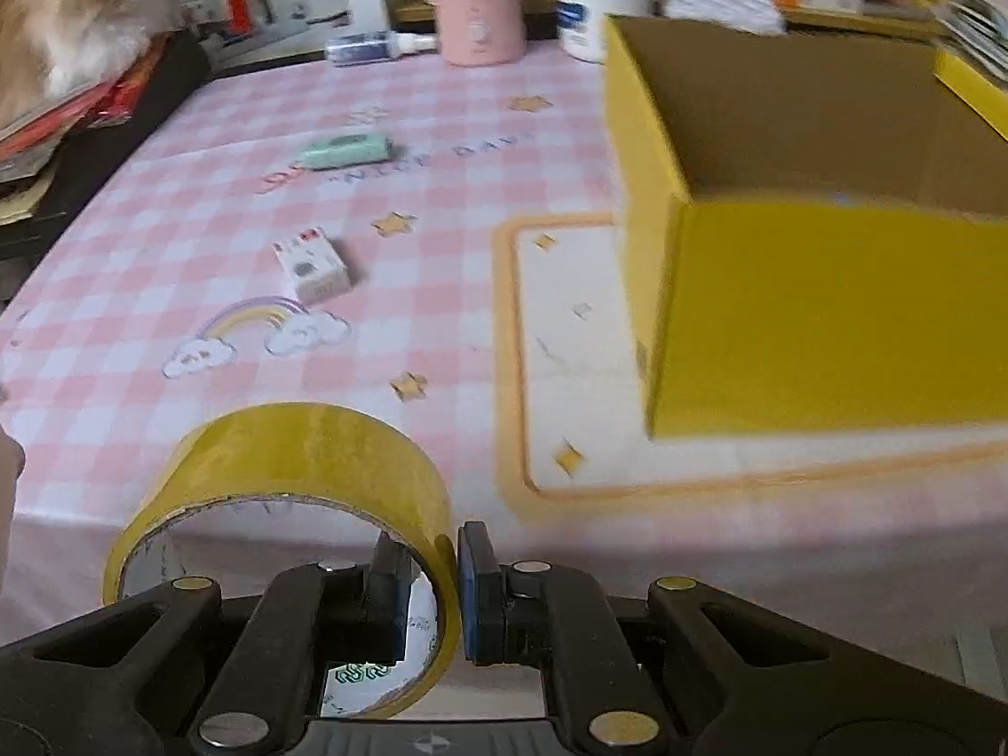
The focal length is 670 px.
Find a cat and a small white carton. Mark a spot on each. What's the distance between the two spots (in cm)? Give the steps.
Cat: pixel (35, 29), depth: about 55.2 cm
Small white carton: pixel (312, 269), depth: about 36.9 cm
Offset across the image: about 47.4 cm
Depth offset = 55.2 - 36.9 = 18.3 cm
Straight-line distance = sqrt(offset across the image^2 + depth offset^2) = sqrt(47.4^2 + 18.3^2) = 50.8 cm
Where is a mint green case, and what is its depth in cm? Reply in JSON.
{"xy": [350, 151], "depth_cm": 47.1}
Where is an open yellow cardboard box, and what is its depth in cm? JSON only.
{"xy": [869, 314], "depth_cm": 20.5}
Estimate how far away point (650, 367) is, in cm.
24.6
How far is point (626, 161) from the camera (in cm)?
29.8
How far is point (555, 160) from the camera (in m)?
0.450
